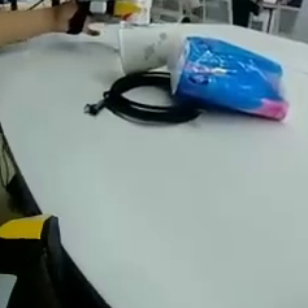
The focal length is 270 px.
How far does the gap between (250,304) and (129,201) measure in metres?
0.102

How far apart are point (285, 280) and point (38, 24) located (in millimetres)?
596

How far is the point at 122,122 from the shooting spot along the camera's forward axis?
0.285 m

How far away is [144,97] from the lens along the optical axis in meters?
0.340

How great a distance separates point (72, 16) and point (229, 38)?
21.40 inches

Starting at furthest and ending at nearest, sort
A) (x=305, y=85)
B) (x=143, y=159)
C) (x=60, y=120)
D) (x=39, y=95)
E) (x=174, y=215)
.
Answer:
(x=305, y=85) → (x=39, y=95) → (x=60, y=120) → (x=143, y=159) → (x=174, y=215)

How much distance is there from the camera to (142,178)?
211 millimetres

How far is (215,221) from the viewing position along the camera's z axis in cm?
17.5

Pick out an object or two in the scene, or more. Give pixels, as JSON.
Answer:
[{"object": "coiled black cable", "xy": [146, 97]}]

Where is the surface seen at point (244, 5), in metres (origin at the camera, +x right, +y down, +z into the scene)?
(1.073, -1.806, 2.876)

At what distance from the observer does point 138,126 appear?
28.0 cm

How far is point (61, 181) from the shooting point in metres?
0.201

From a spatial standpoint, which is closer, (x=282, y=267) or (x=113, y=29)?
(x=282, y=267)

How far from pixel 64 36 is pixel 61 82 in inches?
14.37

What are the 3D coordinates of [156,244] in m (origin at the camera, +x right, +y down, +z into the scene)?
(0.000, 0.055, 0.159)

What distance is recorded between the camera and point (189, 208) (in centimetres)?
18.6

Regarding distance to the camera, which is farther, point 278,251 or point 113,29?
point 113,29

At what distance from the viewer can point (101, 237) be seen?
0.162 meters
